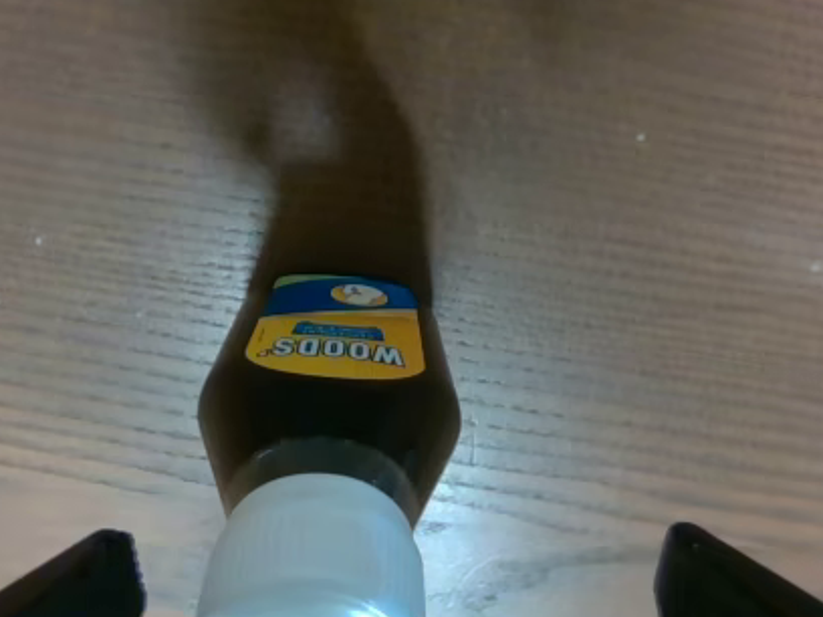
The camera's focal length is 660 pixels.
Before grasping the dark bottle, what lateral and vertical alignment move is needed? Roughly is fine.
1 cm to the left and 1 cm up should do it.
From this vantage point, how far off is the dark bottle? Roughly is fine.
11 cm from the camera.
